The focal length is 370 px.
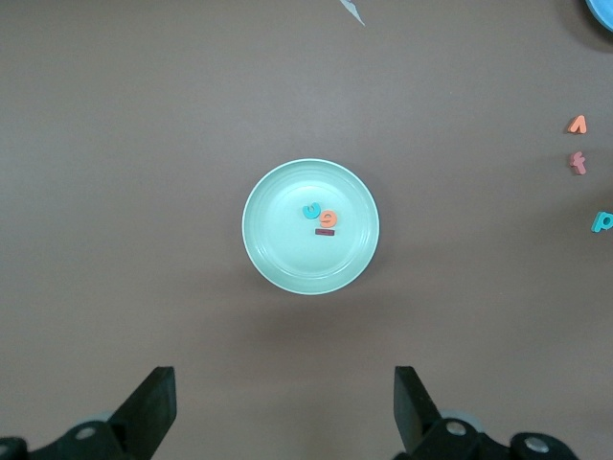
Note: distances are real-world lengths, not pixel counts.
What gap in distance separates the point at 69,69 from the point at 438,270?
618mm

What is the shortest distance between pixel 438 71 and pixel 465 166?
14.1 cm

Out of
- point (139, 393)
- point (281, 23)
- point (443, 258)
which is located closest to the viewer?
point (139, 393)

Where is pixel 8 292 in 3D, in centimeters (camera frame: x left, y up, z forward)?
(47.5, -9.2, 58.0)

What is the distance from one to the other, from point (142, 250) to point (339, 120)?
1.169ft

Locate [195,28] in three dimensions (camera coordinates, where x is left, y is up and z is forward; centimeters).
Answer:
(16.0, 29.1, 52.0)

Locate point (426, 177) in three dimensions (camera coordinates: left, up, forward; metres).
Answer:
(-0.173, 0.083, 0.547)

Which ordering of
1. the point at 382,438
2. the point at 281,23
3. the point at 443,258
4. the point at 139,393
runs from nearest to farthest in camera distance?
the point at 139,393, the point at 281,23, the point at 443,258, the point at 382,438

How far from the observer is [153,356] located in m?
0.592

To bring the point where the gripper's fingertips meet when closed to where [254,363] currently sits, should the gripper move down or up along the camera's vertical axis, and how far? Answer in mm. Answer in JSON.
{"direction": "down", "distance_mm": 145}

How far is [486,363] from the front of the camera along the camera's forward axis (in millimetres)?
588

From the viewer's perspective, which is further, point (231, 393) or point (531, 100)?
point (231, 393)

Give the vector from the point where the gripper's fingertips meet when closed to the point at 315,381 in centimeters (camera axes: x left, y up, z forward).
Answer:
(-2.0, -17.5, 43.1)

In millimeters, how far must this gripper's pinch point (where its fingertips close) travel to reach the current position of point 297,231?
394

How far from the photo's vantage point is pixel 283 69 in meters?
0.527

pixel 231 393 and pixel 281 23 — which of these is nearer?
pixel 281 23

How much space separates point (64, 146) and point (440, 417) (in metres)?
0.620

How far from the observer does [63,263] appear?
57.2cm

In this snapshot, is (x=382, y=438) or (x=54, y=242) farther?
(x=382, y=438)

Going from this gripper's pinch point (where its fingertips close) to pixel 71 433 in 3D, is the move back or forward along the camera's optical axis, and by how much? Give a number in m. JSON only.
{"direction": "back", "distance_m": 0.061}

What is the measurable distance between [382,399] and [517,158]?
1.396ft

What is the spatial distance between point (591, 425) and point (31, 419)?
92.0 centimetres

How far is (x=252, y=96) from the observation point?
0.533 m

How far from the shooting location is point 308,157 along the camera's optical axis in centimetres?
54.5

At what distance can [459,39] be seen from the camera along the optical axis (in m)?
0.519

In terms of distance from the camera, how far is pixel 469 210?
0.553m

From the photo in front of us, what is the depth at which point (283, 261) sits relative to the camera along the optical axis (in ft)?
1.831
